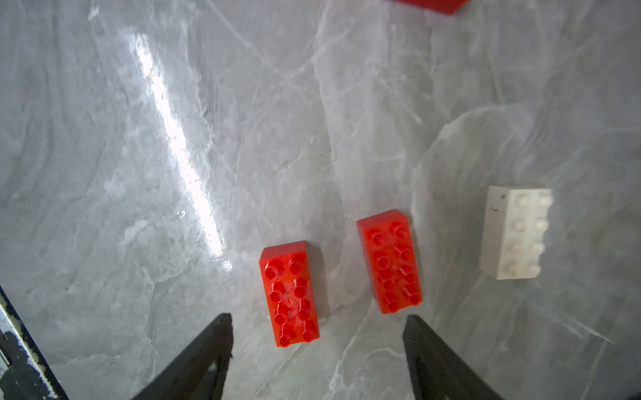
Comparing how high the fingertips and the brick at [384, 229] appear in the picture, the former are lower.
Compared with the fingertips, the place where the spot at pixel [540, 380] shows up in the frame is lower.
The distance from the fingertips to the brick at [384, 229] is 0.08 m.
